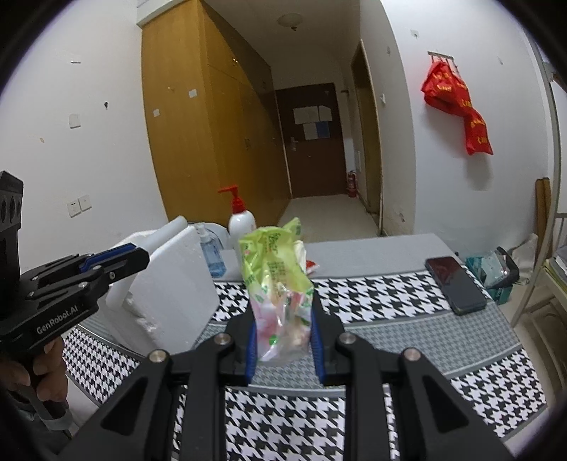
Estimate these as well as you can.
- true distance the surface at column 366, row 205 to the surface at column 321, row 73 (centimeters): 243
- the surface at column 337, row 340 vs the surface at column 321, row 73 closest: surface at column 337, row 340
- nearest to cam (the surface at column 235, row 225|the surface at column 338, row 180): surface at column 235, row 225
